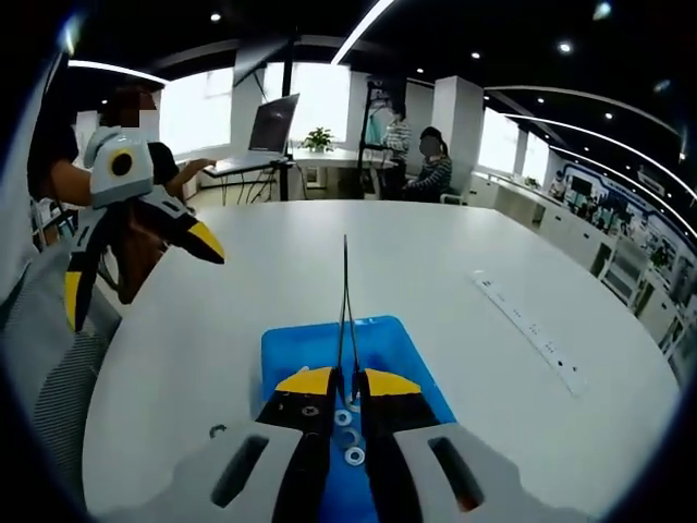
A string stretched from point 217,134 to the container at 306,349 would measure 457.9 cm.
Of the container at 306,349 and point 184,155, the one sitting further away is point 184,155.
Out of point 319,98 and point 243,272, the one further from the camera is point 319,98.
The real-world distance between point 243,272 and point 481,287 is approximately 39.5 cm.
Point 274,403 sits 7.0 cm from the camera.
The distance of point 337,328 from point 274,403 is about 12.6 cm.
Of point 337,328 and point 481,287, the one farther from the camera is point 481,287.
